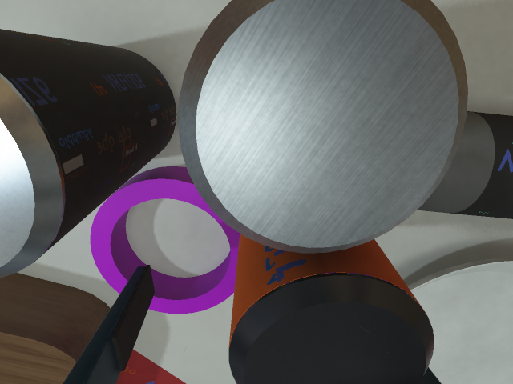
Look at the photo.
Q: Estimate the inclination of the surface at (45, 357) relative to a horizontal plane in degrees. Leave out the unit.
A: 0
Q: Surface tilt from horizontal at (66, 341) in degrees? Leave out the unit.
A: 90
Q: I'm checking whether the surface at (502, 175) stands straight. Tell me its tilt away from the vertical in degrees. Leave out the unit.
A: 85
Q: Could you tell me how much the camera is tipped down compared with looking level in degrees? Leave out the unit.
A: 68
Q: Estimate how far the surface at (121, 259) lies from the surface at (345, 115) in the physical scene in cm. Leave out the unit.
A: 19.4
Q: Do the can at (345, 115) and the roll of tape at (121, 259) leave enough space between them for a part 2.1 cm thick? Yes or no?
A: yes
